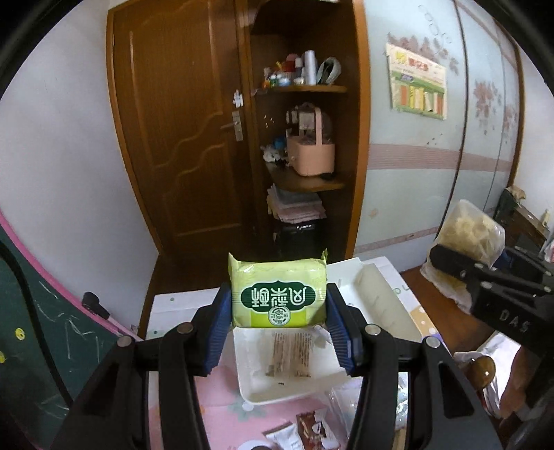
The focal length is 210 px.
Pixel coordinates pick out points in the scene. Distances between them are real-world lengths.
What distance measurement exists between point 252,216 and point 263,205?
5.39 inches

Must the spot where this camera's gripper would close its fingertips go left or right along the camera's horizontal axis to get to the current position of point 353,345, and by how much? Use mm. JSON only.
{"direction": "right", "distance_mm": 27}

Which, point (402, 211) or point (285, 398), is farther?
point (402, 211)

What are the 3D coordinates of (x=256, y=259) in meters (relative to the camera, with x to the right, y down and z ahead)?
(-0.139, 0.180, 1.546)

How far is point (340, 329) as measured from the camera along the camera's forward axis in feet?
0.25

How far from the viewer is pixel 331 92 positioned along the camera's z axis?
75.1 centimetres

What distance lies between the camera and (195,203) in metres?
1.41

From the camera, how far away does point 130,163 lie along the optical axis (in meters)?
1.12

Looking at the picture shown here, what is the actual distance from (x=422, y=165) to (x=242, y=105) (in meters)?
1.06

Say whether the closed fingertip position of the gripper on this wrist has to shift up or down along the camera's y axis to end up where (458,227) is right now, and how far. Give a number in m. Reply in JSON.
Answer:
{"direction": "up", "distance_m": 0.040}

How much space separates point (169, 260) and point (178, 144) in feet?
3.07

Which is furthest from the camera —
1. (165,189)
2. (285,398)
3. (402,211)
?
(165,189)

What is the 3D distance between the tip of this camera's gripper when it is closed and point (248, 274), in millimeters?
32

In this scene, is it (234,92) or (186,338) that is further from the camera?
(234,92)

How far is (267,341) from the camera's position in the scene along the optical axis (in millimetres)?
365

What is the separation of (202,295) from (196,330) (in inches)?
18.72

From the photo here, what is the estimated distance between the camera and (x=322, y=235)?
125.3cm

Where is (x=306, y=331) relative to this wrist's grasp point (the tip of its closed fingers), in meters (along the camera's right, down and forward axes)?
(0.059, 0.146, 0.236)

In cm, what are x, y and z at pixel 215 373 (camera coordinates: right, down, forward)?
(-11.6, 27.1, 33.9)

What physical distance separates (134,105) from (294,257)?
56.21 inches

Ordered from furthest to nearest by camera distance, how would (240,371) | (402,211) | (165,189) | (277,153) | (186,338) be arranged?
(165,189) > (277,153) > (402,211) > (240,371) > (186,338)

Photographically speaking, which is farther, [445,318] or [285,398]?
[445,318]

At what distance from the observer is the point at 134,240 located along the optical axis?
118.9cm

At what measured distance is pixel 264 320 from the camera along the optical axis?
9.9 cm

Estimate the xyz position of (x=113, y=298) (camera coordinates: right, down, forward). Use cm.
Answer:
(-84.9, 33.4, 84.1)

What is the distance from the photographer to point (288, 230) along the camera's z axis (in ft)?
3.91

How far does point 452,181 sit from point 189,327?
144.2 cm
